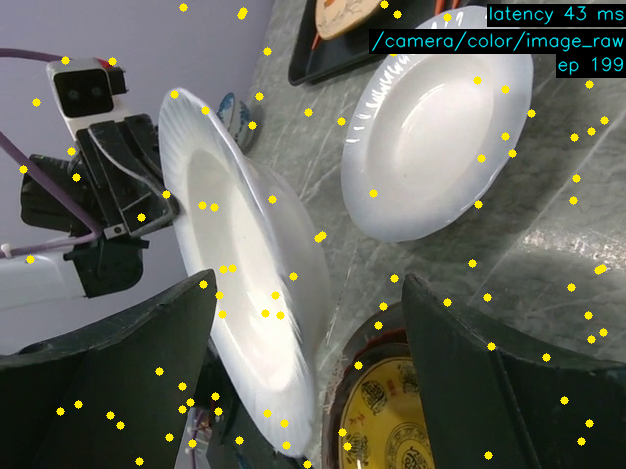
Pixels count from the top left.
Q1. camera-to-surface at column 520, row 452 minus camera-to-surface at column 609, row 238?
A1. -13.9 cm

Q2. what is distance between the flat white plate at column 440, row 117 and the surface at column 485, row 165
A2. 9.2 cm

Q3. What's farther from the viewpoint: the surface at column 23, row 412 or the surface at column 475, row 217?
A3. The surface at column 475, row 217

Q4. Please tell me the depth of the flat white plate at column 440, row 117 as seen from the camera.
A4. 31.2 cm

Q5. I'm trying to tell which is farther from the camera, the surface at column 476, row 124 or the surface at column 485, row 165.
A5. The surface at column 476, row 124

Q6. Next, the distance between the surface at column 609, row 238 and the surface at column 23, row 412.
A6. 24.8 cm

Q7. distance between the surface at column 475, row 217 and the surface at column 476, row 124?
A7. 7.0 cm

